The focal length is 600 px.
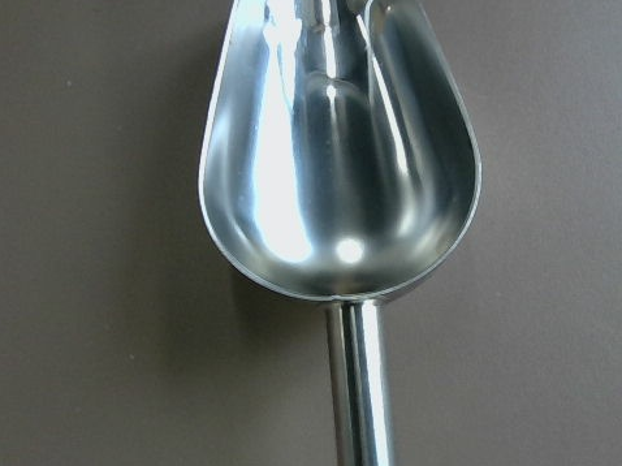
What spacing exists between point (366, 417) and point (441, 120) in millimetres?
106

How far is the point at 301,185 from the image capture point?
224mm

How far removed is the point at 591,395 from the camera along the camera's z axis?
223 millimetres

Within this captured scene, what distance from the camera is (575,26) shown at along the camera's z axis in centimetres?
25.0

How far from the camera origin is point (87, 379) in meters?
0.243

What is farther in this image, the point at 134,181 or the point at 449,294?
the point at 134,181

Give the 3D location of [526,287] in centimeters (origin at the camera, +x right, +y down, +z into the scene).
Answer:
(8.5, 2.1, 23.3)

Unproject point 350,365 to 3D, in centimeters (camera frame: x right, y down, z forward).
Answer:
(1.2, 4.1, 18.5)

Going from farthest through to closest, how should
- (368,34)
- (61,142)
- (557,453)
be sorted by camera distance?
(61,142)
(368,34)
(557,453)

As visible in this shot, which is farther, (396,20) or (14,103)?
(14,103)

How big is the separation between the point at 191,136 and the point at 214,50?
0.130ft

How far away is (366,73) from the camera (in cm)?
23.7

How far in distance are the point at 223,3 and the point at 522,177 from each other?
150 mm

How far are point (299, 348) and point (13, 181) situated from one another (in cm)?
13.9

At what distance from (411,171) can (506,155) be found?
0.053m

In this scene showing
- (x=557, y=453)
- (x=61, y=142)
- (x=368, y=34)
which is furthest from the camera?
(x=61, y=142)

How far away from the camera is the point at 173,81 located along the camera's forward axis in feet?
0.862

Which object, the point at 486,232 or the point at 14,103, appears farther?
the point at 14,103

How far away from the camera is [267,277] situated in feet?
0.638

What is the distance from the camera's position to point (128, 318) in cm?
24.6

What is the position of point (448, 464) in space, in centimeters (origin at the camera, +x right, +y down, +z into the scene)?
(5.2, 8.7, 22.4)

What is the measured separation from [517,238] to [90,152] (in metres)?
0.180

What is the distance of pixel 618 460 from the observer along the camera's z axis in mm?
218
